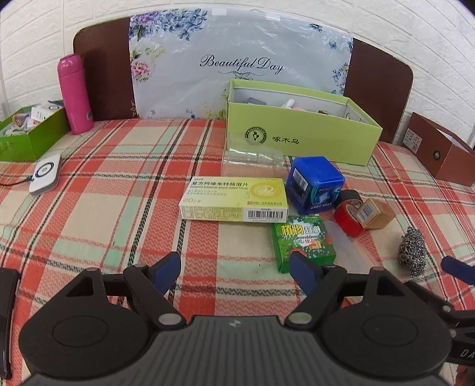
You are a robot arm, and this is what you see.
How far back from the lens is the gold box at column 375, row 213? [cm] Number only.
21.9
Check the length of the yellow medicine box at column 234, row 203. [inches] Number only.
4.7
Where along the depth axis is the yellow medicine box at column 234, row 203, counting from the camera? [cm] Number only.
23.7
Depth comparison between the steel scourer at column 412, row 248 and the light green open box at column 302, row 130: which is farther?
light green open box
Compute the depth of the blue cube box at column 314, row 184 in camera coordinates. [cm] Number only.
23.8
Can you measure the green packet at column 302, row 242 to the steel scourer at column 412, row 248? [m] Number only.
0.152
